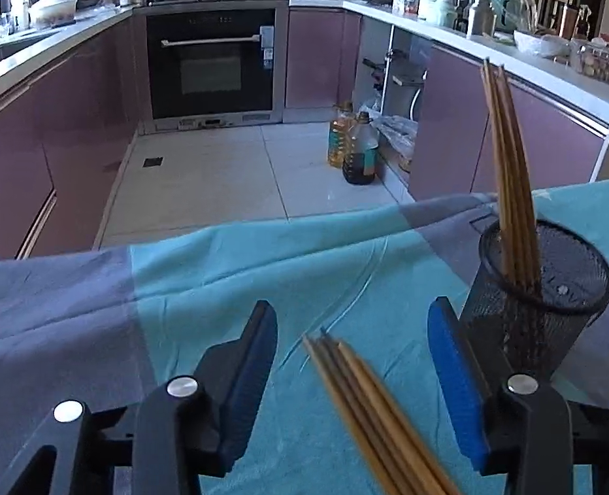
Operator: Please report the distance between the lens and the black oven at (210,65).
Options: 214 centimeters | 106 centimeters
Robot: 214 centimeters
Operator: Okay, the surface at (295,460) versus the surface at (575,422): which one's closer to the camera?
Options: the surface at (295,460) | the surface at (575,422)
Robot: the surface at (575,422)
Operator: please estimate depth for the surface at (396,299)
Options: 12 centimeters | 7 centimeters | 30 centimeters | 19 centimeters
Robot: 30 centimeters
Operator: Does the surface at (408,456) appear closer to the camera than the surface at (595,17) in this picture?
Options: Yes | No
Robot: Yes
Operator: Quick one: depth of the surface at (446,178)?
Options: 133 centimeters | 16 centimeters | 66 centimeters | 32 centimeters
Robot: 133 centimeters
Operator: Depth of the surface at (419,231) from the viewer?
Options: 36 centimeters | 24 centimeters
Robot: 36 centimeters
